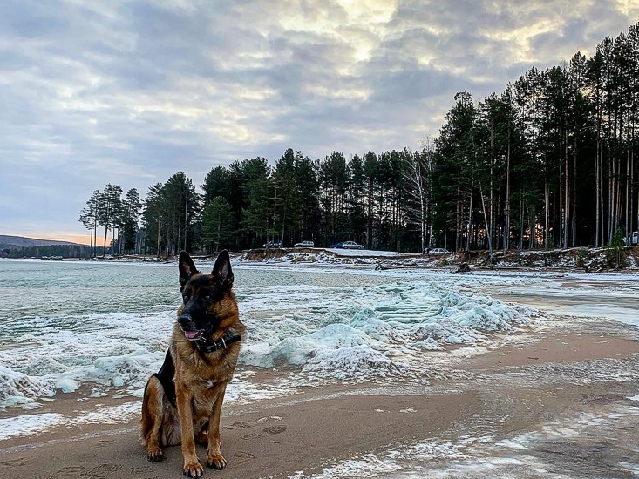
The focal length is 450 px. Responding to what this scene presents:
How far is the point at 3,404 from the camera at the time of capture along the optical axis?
4956mm

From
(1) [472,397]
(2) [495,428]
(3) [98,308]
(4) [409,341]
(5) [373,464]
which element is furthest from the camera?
(3) [98,308]

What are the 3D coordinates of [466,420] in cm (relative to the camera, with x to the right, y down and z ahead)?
(142, 174, 425)

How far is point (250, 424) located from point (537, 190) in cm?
4457

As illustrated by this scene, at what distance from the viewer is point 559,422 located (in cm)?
407

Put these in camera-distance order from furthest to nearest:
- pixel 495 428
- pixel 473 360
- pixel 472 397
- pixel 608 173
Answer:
pixel 608 173 > pixel 473 360 > pixel 472 397 > pixel 495 428

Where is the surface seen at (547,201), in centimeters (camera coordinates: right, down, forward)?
(2272, -377, 4359)

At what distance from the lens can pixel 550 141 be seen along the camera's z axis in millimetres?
44082

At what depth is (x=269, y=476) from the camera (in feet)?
10.5

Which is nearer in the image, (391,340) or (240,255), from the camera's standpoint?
(391,340)

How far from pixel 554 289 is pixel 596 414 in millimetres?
18339

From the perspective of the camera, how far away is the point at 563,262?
122 feet

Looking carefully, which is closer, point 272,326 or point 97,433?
point 97,433

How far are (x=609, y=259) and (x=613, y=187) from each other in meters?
9.27

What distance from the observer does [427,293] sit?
658 inches

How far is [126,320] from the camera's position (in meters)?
11.6

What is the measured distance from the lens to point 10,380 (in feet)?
17.8

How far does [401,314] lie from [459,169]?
142 feet

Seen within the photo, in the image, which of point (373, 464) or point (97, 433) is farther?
point (97, 433)

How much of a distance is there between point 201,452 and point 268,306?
11167 millimetres

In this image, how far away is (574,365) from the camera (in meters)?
6.30

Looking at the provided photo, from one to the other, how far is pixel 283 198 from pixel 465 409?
69.7m

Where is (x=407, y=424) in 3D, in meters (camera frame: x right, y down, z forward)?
(0.83, 1.74, 4.18)
